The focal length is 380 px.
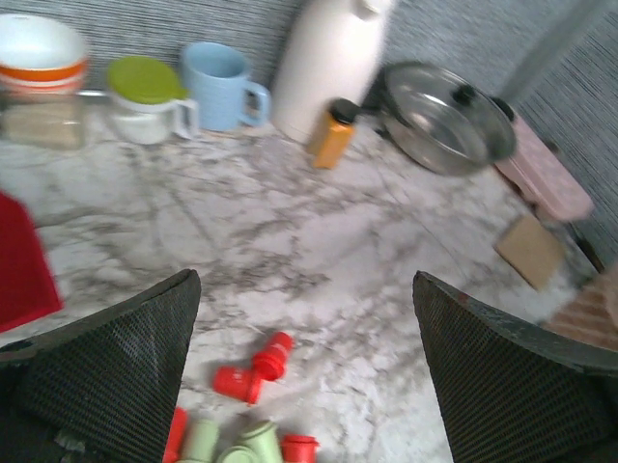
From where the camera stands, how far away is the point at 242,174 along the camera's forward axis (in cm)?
53.6

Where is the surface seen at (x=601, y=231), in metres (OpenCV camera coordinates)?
(0.603, -0.004, 0.771)

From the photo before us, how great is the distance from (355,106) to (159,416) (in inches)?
19.61

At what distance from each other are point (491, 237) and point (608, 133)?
1.171ft

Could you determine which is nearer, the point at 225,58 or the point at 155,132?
the point at 155,132

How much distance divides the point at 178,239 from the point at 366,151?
368 mm

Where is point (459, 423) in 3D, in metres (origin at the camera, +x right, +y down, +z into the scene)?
(0.042, 0.053, 0.103)

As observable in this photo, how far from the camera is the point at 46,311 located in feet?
1.154

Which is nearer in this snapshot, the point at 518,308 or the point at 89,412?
the point at 89,412

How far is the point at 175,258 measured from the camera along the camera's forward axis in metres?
0.429

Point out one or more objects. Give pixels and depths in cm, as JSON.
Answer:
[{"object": "tabletop", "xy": [319, 241], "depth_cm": 51.5}]

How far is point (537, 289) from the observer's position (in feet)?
2.009

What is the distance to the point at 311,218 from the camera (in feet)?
1.748

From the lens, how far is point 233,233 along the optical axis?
475 millimetres

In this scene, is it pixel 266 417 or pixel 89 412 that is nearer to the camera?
pixel 89 412

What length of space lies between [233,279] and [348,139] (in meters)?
0.266

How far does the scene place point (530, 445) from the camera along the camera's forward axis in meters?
0.073

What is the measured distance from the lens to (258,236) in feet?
1.589
